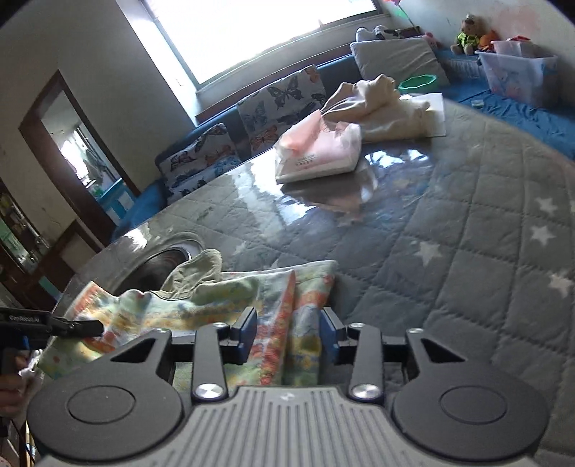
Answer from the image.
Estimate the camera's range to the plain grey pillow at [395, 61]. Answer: 133.9 cm.
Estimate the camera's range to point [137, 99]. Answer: 162.8 cm.
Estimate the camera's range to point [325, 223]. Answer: 26.7 cm.
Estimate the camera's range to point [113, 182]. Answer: 356.9 cm.
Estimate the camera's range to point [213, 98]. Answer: 218.2 cm.
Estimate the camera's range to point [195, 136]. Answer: 176.5 cm.
